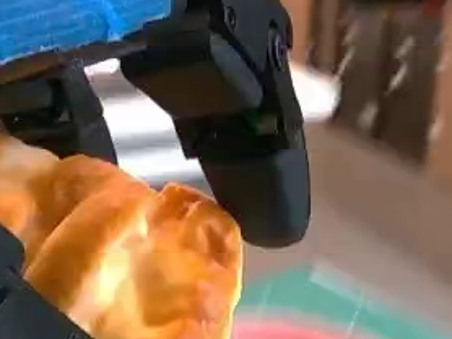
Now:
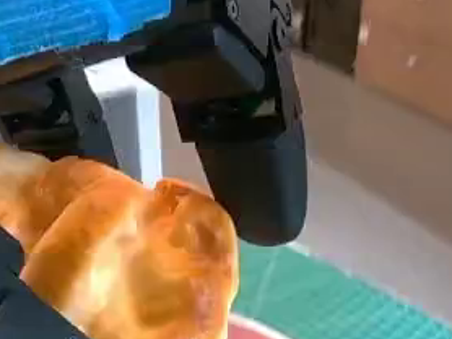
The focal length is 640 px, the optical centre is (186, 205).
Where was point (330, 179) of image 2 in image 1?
[398, 268]
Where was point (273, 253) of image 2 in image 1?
[349, 309]
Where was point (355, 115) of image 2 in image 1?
[424, 209]
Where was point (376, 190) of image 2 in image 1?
[444, 282]
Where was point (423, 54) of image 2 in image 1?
out of view
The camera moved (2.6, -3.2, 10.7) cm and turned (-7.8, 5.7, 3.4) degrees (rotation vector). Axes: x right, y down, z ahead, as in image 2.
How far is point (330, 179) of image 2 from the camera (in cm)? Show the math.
Match in image 1: (398, 268)
Lens distortion: small
Without the rotation = (398, 268) rotated by (7.8, -5.7, -3.4) degrees = (330, 170)
Shift in y = 170 - 179 = -9 px, too small to triangulate
Depth: about 214.1 cm
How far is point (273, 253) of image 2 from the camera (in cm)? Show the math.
Match in image 1: (349, 309)
Lens distortion: small
Without the rotation = (349, 309) rotated by (7.8, -5.7, -3.4) degrees = (284, 212)
Shift in y = 212 - 253 = -41 px
Pixels from centre = 212 - 205 = 7 px
Depth = (focal length * move down - pixels from centre * move ahead) / shift = (640 * (-3.2) - 7 * 10.7) / (-41) = (-2048 - 74.9) / (-41) = -2122.9 / (-41) = 51.8 cm
